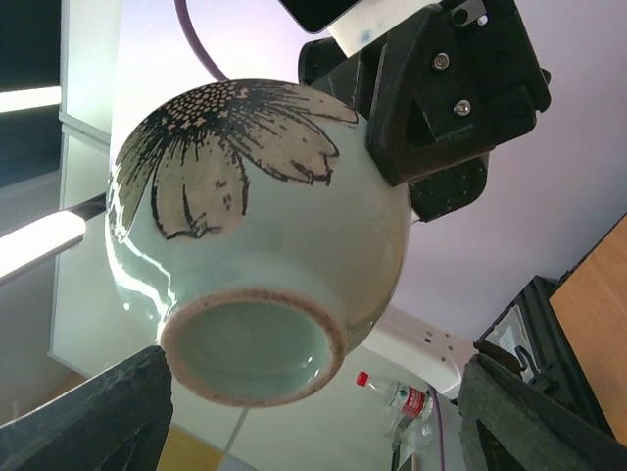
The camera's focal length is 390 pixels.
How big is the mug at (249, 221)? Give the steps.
Real size ≈ 9.4 cm
Endpoints: (163, 104), (347, 354)
Size in pixels = √((347 − 163)² + (354 − 104)²) = 310 px
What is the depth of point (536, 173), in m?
0.643
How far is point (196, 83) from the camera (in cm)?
75.9
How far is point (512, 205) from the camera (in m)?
0.678
